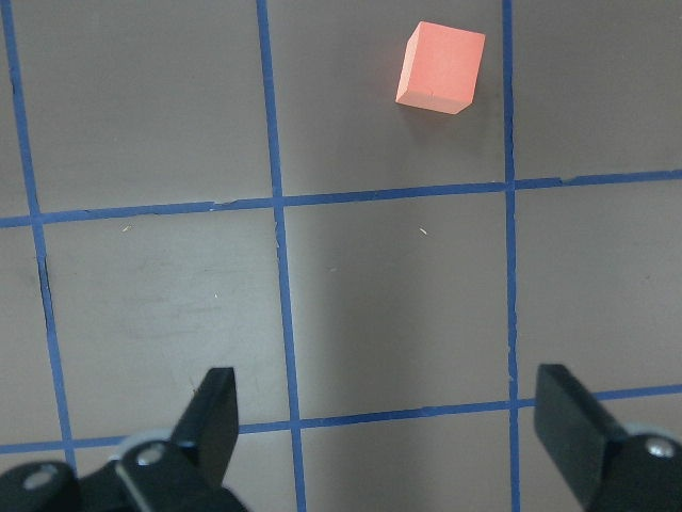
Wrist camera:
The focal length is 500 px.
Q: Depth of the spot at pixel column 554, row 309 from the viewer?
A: 0.537 m
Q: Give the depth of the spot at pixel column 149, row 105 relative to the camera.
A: 0.486 m
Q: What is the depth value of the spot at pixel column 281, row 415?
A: 0.535 m
